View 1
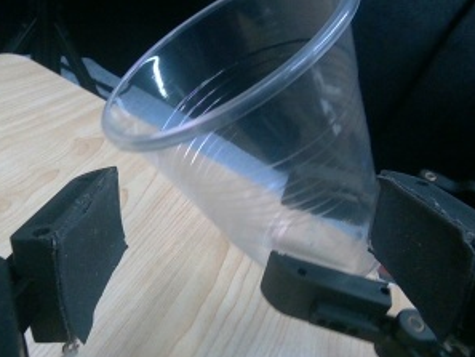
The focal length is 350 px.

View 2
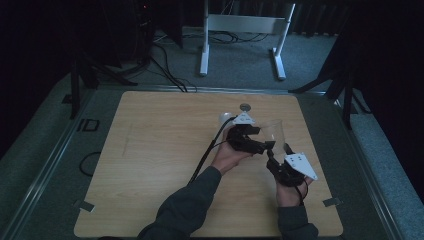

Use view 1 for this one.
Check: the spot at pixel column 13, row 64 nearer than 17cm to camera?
No.
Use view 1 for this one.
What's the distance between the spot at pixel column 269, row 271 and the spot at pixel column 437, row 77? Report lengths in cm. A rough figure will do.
94
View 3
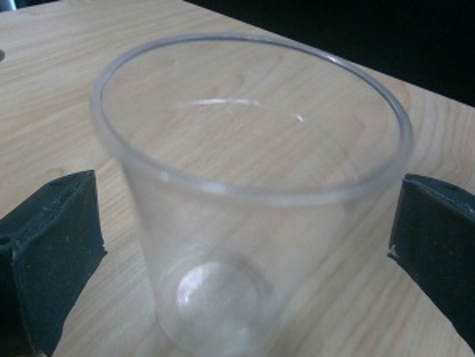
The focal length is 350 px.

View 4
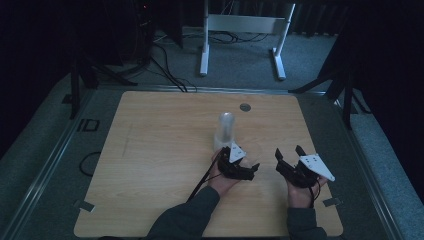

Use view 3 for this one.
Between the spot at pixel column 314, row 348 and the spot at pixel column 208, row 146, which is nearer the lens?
spot at pixel column 314, row 348
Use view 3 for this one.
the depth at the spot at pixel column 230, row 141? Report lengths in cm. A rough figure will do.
22
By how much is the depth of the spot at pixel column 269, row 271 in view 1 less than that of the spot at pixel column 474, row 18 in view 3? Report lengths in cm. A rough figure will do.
70
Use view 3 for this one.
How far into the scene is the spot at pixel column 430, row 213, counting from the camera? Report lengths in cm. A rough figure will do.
9
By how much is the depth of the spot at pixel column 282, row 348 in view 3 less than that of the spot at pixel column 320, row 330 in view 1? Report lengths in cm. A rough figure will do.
14
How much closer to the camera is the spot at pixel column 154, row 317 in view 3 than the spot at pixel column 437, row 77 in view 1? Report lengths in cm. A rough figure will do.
75
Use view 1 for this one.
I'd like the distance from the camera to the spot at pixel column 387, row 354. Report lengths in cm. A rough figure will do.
12
